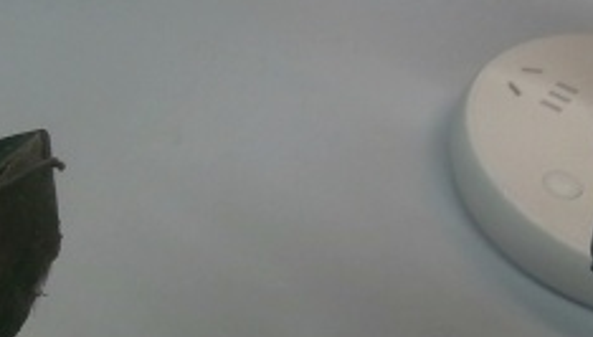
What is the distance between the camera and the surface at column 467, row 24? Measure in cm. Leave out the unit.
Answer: 28.5
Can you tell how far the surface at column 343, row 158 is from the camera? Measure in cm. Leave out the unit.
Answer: 23.2
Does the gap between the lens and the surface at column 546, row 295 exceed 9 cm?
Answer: Yes.
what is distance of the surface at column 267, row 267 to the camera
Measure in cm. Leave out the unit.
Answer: 20.2
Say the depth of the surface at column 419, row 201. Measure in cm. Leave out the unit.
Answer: 21.8
